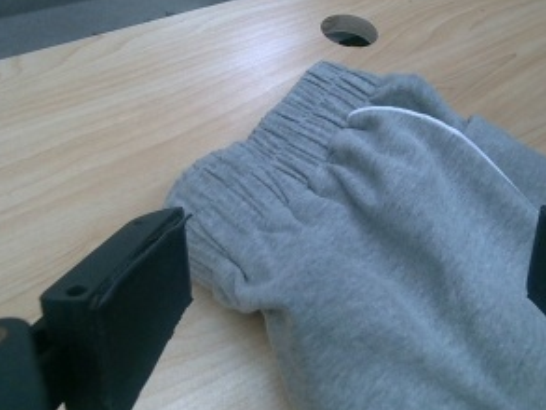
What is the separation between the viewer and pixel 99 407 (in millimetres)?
69

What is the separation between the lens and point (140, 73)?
0.293m

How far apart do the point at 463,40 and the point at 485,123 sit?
175 mm

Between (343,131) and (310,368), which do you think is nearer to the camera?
(310,368)

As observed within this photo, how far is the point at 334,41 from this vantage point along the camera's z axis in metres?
0.338

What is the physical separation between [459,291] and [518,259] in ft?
0.116

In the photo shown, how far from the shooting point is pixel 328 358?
0.467ft

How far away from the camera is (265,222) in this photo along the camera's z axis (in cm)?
17.7

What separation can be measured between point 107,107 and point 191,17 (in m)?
0.118

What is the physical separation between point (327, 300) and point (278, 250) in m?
0.029

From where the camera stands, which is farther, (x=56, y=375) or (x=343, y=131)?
(x=343, y=131)

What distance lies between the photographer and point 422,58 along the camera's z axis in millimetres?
323

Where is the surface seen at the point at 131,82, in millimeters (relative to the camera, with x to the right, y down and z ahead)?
(-96, -84, 287)

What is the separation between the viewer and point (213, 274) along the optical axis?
176 mm

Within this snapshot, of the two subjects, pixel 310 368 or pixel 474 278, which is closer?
pixel 310 368

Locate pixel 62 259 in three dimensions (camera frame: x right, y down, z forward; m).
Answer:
(-0.102, 0.027, 0.210)

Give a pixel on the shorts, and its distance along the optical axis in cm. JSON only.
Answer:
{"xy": [293, 166], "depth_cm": 20.6}

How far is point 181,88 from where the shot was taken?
0.286 metres
